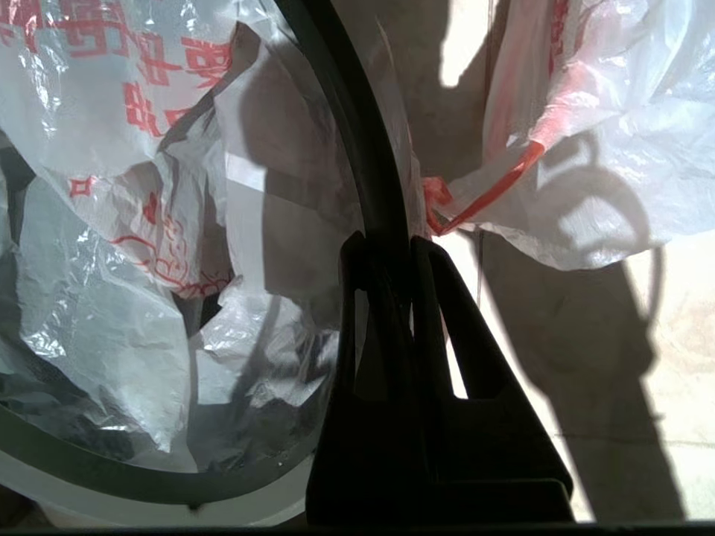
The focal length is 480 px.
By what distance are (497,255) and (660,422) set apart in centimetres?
24.1

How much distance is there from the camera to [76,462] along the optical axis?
200 millimetres

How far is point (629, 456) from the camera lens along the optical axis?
0.49 meters

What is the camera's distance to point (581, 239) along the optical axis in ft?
0.83

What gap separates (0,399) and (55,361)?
0.03 m

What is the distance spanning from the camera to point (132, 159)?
0.17 metres

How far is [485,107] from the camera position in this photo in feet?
1.21

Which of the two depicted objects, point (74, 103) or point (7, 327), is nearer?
point (74, 103)

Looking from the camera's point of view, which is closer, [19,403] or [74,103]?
[74,103]

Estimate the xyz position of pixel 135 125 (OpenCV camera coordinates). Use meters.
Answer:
(-0.075, -0.049, 0.165)

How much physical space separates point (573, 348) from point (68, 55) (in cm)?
44.6

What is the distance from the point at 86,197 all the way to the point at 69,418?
0.330 ft

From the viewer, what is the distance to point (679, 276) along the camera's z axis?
409 mm

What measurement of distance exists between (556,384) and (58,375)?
423 millimetres

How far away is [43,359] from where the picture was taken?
0.704 feet

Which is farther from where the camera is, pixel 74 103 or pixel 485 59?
pixel 485 59

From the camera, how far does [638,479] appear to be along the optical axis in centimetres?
49.4

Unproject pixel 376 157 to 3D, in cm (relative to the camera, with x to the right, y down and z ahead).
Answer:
(0.4, -2.5, 10.8)

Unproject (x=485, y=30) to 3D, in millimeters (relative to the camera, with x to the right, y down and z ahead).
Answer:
(95, -178, 357)

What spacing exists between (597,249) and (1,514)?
2.596 ft

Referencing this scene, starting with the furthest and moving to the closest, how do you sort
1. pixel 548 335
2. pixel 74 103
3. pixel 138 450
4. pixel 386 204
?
pixel 548 335
pixel 138 450
pixel 74 103
pixel 386 204

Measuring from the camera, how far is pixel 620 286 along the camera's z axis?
422 mm

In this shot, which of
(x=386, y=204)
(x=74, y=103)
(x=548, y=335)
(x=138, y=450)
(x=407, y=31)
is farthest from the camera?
(x=548, y=335)
